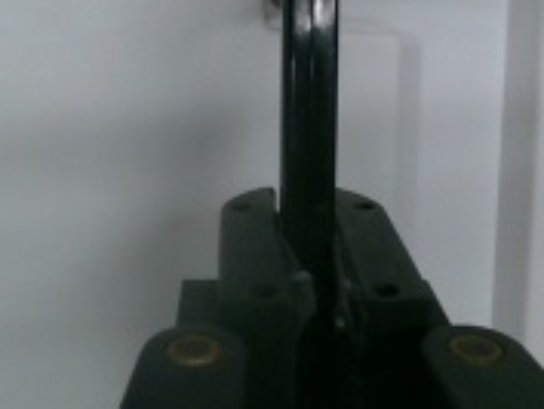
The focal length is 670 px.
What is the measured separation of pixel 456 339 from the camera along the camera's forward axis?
7.8 centimetres

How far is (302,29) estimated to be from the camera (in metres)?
0.092

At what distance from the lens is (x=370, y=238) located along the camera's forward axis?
95 millimetres

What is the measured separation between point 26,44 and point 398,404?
189mm

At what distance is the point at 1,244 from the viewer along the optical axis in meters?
0.231

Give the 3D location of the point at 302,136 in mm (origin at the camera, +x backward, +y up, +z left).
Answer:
(-94, 9, -4)

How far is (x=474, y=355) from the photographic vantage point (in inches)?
2.96

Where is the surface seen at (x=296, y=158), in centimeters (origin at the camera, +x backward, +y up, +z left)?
(-9.5, 0.7, -0.3)

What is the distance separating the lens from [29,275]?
0.234 metres

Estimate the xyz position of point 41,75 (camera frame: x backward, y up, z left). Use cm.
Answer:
(-22.5, 4.4, 8.0)

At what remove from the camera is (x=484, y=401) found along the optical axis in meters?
0.067

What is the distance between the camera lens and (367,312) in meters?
0.079

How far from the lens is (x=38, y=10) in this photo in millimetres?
222

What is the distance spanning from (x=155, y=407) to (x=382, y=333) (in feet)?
0.097

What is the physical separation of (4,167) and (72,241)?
0.035 metres
